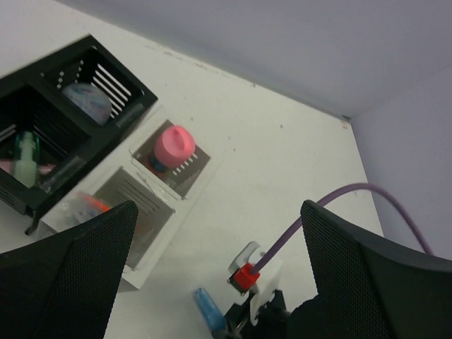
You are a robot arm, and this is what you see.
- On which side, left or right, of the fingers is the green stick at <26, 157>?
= left
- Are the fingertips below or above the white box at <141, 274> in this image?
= above
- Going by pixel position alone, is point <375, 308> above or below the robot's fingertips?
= below
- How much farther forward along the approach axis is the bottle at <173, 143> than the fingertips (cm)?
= 14.9
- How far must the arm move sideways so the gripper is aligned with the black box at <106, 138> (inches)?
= left 4.8
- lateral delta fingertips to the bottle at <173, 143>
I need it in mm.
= left 55
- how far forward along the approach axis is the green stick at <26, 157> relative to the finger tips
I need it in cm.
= 14.1
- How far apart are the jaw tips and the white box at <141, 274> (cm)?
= 15.3
